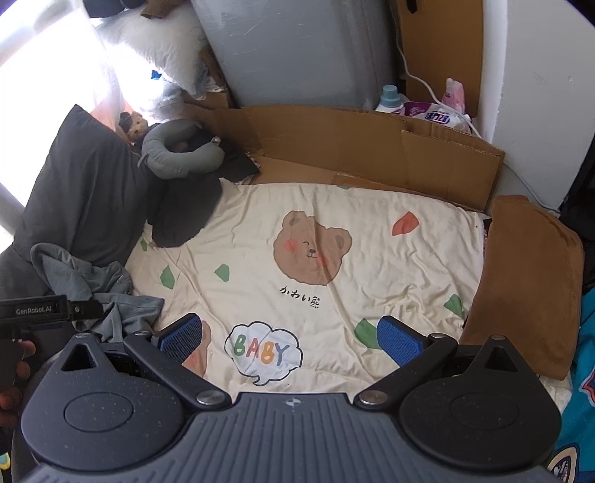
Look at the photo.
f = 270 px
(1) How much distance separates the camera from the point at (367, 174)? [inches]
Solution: roughly 29.6 in
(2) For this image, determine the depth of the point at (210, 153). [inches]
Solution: roughly 33.3 in
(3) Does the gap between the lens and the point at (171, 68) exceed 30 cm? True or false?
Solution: true
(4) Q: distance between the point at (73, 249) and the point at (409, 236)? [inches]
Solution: roughly 38.1 in
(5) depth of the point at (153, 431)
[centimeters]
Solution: roughly 4.1 cm
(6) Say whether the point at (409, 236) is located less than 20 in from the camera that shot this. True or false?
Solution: false
